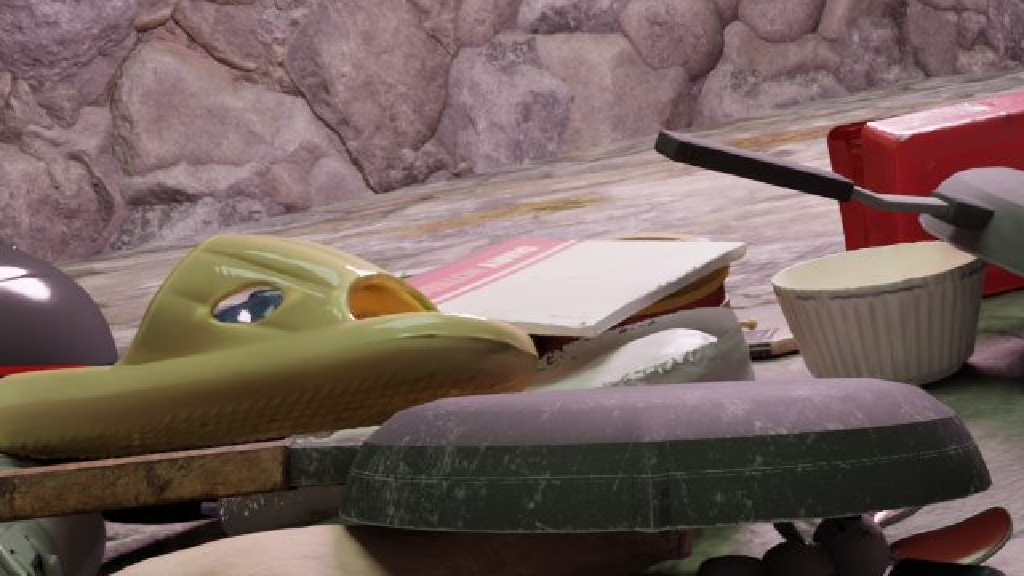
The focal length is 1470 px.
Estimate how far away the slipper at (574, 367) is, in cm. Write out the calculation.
Opposite edges: (215, 512), (744, 332)
Actual size across the line of sight ≈ 24.9 cm
Size in pixels = √((744 - 215)² + (512 - 332)²) = 559 px
Distance = focal length · actual size / size in pixels = 1470 · 24.9 / 559 = 65.5 cm
